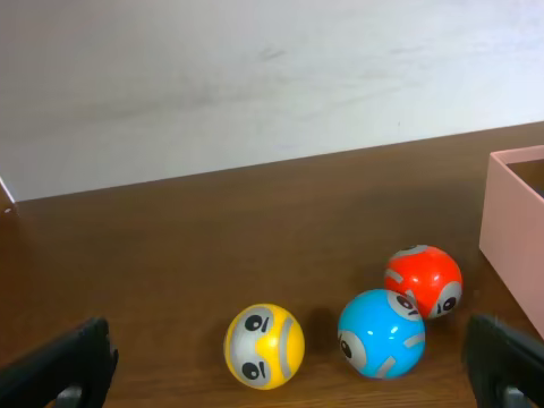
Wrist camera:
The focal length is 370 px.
is the surface at x=541, y=385 nearer to camera compared to the surface at x=164, y=115 -> Yes.
is the surface at x=188, y=108 nearer to camera compared to the surface at x=387, y=256 -> No.
is the surface at x=227, y=299 nearer to camera compared to the surface at x=24, y=107 -> Yes.
